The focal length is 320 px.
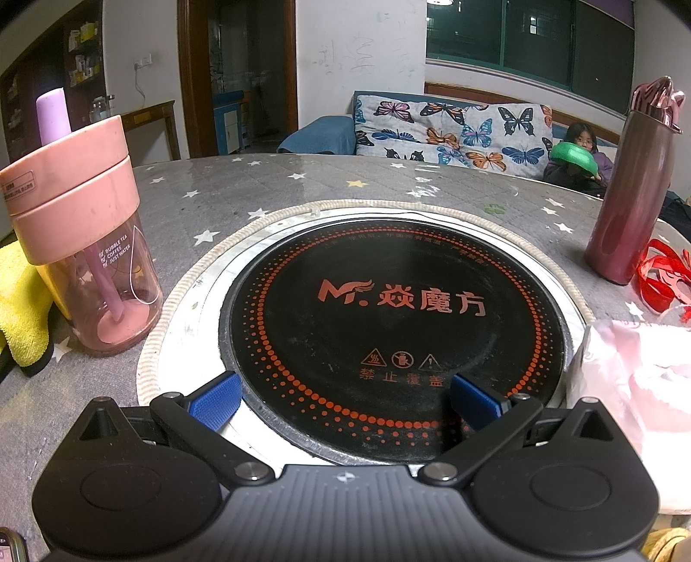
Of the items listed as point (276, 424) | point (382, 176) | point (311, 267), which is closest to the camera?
point (276, 424)

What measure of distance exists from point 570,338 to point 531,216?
0.203 metres

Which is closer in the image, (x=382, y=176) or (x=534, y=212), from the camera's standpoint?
(x=534, y=212)

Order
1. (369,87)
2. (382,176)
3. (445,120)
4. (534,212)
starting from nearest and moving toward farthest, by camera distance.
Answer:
(534,212), (382,176), (445,120), (369,87)

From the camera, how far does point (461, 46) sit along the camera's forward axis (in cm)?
186.0

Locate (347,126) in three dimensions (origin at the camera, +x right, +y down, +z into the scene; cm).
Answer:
(1.7, -87.8, 146.7)

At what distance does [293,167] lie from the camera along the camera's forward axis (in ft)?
1.407

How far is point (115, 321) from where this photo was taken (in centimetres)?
15.3

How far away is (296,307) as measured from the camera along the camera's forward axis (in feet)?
0.672

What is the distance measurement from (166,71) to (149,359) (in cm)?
254.2

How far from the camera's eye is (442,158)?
5.015 feet

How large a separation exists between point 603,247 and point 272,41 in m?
4.367

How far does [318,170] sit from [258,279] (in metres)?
0.245

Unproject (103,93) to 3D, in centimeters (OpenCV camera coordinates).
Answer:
(-199.9, -171.8, 168.0)

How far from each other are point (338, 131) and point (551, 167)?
1.188 meters

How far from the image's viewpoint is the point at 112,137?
11.3 cm

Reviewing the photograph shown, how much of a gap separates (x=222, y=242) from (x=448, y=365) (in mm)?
208

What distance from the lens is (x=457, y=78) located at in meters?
1.855

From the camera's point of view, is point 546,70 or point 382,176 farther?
point 546,70

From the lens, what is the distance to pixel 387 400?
15.2 centimetres

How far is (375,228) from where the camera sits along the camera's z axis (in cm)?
28.9

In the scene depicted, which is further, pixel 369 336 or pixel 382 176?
pixel 382 176

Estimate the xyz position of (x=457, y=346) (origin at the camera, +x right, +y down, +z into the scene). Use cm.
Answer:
(6.6, 2.7, 17.9)
